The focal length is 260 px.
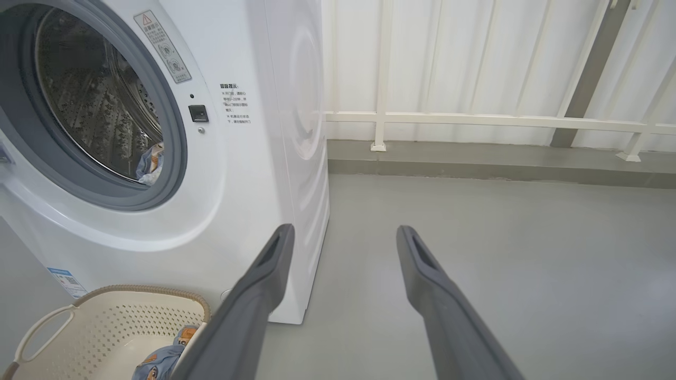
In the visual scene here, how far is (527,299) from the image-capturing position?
58.1 centimetres

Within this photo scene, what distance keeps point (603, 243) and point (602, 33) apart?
0.755 meters

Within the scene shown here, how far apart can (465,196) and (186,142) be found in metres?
0.899

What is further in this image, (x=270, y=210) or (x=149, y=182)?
(x=149, y=182)

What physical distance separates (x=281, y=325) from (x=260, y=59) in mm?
520

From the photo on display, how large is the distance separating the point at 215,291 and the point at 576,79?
1.385m

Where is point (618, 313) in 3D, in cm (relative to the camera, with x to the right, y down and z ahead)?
(62.8, 27.0, 53.4)

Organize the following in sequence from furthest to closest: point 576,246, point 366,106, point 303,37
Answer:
point 366,106 > point 576,246 > point 303,37

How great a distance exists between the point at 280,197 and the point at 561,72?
1.192 meters

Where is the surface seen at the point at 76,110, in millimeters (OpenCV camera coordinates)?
(-576, -183, 537)

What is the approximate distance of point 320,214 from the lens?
2.235 feet

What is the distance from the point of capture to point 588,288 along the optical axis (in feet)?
1.954

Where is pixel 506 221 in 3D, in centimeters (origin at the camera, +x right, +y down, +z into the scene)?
(54.0, 9.5, 81.2)

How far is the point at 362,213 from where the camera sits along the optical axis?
87.5cm

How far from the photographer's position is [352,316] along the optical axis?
0.570 metres

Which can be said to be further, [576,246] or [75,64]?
[576,246]

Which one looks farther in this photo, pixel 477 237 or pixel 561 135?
pixel 561 135

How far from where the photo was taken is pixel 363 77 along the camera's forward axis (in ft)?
3.289

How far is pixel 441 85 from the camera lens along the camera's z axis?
100.7cm

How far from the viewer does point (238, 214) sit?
1.273 feet

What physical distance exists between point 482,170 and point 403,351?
792 millimetres

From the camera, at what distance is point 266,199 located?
369mm

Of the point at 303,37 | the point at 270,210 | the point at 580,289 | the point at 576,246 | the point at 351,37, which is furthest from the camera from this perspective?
the point at 351,37
